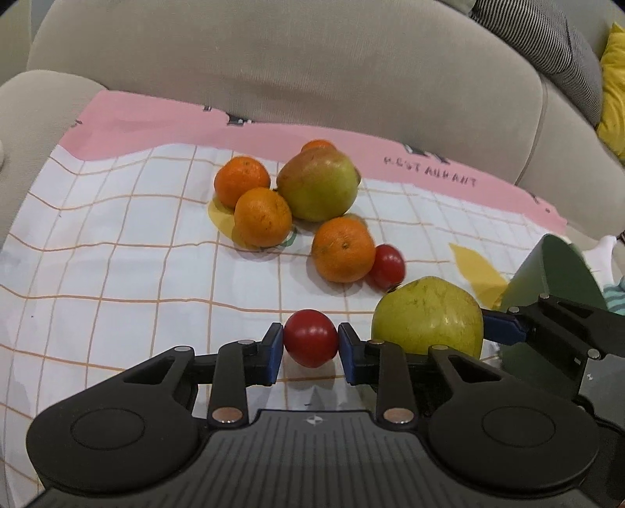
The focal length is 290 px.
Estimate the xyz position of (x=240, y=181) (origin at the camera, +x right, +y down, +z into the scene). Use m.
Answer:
(-0.059, -0.062, 0.221)

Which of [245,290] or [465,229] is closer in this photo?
[245,290]

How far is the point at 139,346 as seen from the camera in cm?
15.7

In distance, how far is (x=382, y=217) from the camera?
0.285m

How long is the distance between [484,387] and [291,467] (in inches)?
2.13

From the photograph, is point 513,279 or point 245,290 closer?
point 245,290

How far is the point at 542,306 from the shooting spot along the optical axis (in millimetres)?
137

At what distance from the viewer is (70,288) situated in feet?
0.548

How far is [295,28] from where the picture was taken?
30.2 cm

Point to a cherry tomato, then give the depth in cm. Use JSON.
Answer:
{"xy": [311, 338], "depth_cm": 13.6}

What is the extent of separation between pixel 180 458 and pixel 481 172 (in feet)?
1.786

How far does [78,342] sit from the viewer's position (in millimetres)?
147

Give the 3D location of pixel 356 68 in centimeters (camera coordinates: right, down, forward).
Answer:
(6.1, -26.9, 34.4)

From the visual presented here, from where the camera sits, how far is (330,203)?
0.229m

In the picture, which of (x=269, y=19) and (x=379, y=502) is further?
(x=269, y=19)

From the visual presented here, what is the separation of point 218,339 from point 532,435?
0.560ft

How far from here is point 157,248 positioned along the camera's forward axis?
7.88 inches

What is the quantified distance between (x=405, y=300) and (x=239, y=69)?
364mm
